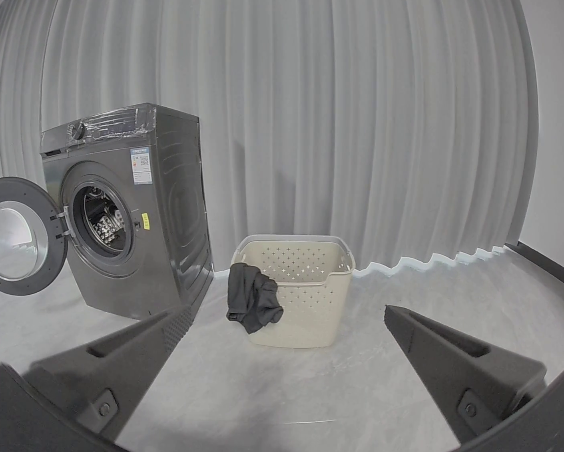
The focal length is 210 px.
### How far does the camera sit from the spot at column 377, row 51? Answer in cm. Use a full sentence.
The spot at column 377, row 51 appears at a camera distance of 70.7 centimeters.

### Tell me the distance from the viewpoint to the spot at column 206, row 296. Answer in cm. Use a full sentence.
The camera sees the spot at column 206, row 296 at a depth of 100.4 centimeters.

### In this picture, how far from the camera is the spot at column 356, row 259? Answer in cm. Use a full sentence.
The spot at column 356, row 259 has a depth from the camera of 113.6 centimeters.

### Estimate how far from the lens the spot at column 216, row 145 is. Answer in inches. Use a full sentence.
The spot at column 216, row 145 sits 36.8 inches from the camera.

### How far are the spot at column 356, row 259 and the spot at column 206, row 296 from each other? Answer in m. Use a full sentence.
The spot at column 356, row 259 and the spot at column 206, row 296 sit about 0.832 meters from each other.

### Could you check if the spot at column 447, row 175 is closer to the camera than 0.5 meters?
No.

